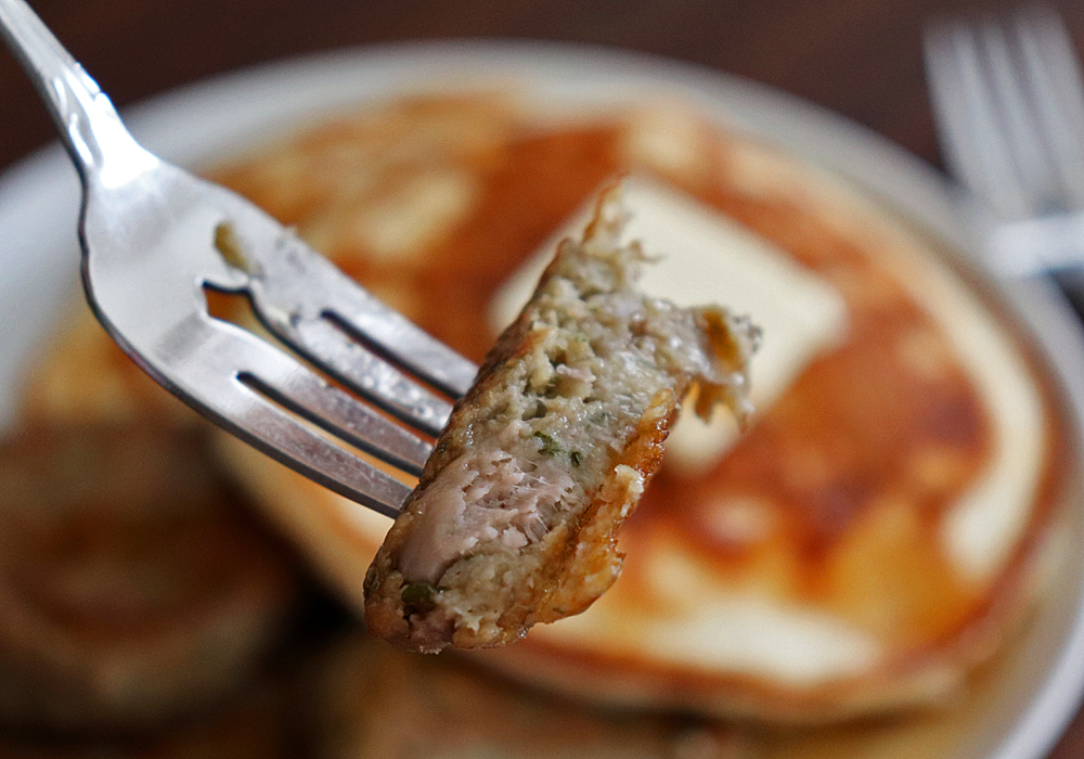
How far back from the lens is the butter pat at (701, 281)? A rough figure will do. The depth is 7 inches.
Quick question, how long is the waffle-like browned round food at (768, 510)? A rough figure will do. Estimated 4 inches.
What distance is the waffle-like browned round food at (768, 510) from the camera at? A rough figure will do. It's about 7 inches away.
